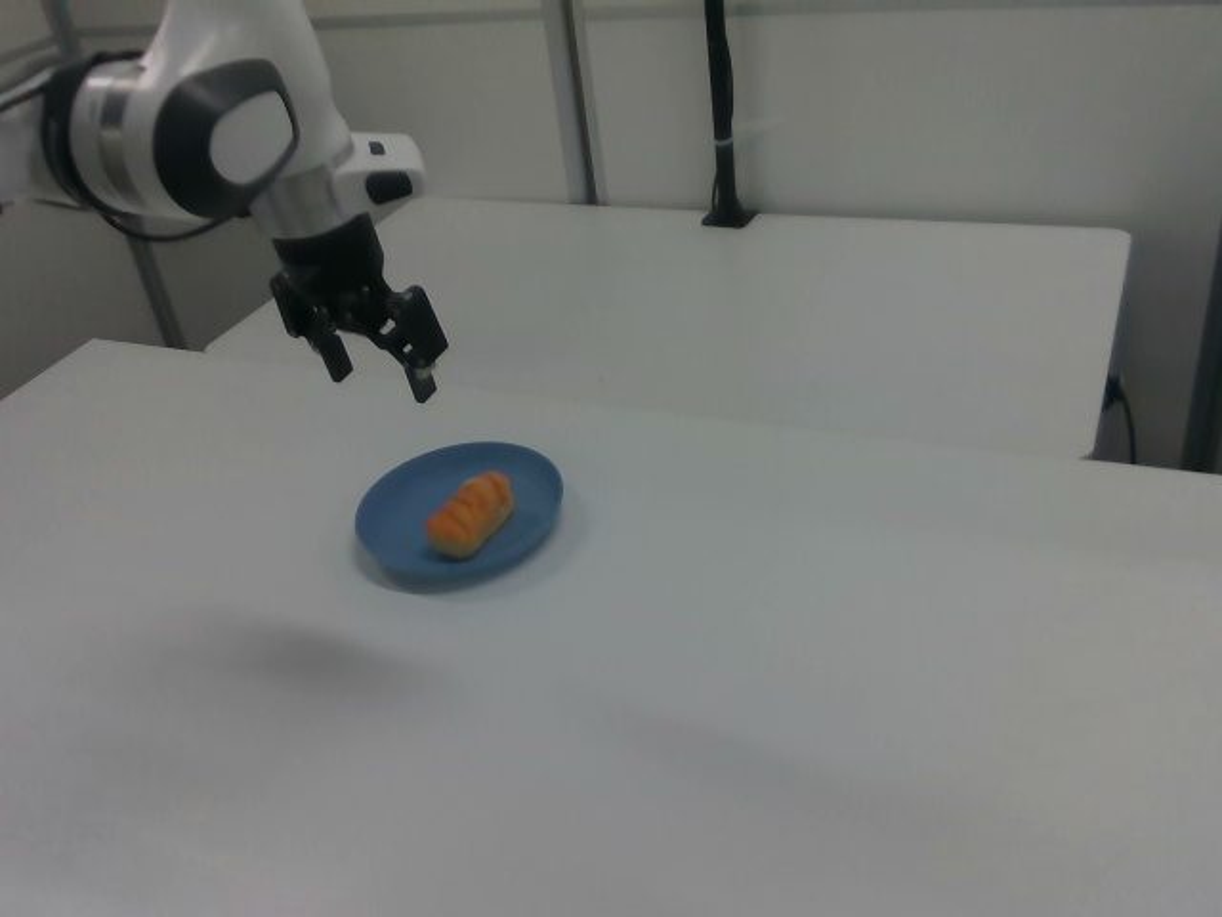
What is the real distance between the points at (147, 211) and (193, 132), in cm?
7.3
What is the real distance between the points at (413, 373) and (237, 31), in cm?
29.2
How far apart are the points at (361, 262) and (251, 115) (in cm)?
16.5
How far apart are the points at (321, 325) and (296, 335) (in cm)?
4.7
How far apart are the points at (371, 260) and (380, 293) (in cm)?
2.9
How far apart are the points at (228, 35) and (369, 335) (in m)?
0.252
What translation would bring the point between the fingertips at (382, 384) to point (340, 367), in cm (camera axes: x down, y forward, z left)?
-1.6, 1.4, 3.9
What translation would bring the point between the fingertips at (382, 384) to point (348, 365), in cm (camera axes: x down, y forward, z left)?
-1.8, 2.2, 3.4
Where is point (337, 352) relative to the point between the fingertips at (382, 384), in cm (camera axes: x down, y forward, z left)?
-2.8, 0.6, 4.0
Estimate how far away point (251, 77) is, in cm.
72.6
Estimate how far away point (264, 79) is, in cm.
73.4
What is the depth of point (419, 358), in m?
0.900
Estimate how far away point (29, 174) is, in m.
0.737
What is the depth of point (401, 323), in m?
0.882
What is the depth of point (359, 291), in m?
0.885
